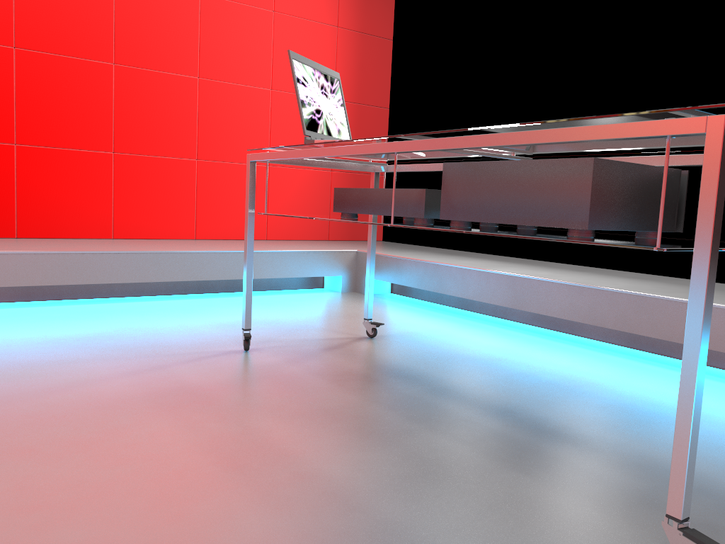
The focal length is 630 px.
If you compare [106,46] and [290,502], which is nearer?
[290,502]

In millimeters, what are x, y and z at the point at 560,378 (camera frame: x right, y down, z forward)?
(635, 342, 2016)

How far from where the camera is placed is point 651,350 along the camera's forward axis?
2469mm

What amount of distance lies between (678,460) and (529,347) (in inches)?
60.0

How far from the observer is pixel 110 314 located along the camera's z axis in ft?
8.86

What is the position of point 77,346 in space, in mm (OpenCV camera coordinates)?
(-967, 251, 2131)

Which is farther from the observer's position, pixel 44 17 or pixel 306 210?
pixel 306 210

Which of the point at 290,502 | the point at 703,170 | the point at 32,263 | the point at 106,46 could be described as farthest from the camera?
the point at 106,46

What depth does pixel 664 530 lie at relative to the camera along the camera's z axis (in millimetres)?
969

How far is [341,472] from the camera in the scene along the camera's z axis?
1234 mm

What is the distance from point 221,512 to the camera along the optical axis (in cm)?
105

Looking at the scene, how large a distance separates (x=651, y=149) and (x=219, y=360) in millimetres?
1393

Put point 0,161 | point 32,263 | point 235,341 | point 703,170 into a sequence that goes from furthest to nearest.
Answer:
point 0,161
point 32,263
point 235,341
point 703,170

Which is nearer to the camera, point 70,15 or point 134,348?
point 134,348

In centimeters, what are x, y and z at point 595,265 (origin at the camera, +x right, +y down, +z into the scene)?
(124, -3, 334)

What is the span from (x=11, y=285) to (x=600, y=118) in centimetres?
254

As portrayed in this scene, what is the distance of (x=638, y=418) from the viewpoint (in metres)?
1.66

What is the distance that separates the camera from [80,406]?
5.03 feet

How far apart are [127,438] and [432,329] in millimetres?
1610

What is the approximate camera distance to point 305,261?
3.54 m

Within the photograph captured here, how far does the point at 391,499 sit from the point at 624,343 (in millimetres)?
1762

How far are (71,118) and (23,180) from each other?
425 millimetres

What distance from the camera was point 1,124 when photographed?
3.29 m
